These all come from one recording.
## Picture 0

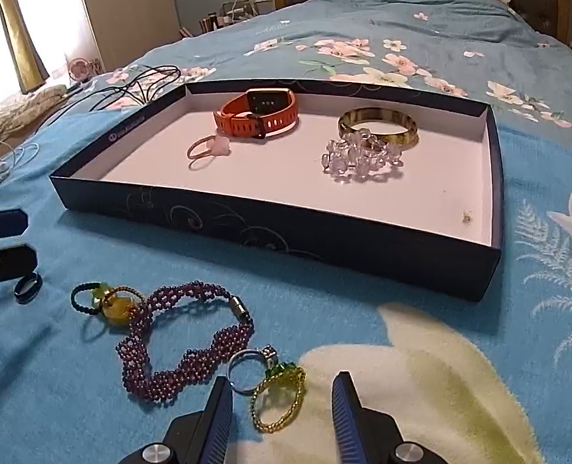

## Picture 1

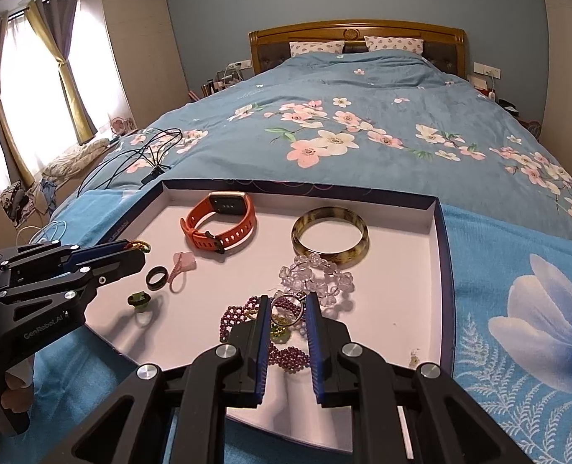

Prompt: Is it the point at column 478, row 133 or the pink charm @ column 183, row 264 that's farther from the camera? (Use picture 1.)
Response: The point at column 478, row 133 is farther.

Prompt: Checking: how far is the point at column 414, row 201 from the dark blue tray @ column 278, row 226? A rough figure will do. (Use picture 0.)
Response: Best guess: 9 cm.

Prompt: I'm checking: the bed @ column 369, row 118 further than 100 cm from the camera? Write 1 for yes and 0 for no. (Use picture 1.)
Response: 0

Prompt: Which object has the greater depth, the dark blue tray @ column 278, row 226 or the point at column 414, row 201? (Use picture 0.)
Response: I think the point at column 414, row 201.

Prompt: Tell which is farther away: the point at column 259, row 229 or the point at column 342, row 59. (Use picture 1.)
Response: It would be the point at column 342, row 59.

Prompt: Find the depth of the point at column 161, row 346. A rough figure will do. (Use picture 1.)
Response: Somewhere near 15 cm.

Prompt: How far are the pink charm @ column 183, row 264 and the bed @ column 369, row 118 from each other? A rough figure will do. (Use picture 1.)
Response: It's about 67 cm.

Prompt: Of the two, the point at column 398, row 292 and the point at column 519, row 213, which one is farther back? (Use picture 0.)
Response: The more distant is the point at column 519, row 213.

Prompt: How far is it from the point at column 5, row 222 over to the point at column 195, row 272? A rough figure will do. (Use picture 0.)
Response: They're about 13 cm apart.

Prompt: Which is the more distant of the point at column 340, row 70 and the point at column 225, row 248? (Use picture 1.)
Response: The point at column 340, row 70 is farther.

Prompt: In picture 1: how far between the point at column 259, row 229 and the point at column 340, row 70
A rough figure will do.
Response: My estimate is 154 cm.

